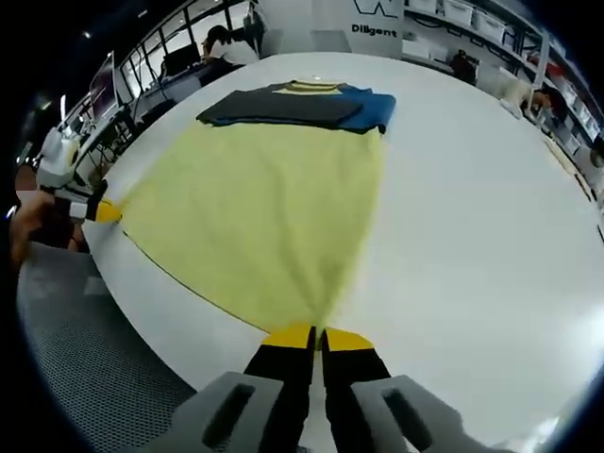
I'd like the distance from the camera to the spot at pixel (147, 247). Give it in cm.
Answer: approx. 16.2 centimeters
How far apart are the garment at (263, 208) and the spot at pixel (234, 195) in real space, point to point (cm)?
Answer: approx. 3.9 centimeters
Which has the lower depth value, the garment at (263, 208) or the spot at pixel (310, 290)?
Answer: the spot at pixel (310, 290)
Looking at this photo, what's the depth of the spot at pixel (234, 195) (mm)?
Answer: approx. 183 millimeters
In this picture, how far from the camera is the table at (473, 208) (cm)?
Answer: approx. 15.6 centimeters
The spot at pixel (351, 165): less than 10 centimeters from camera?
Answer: no
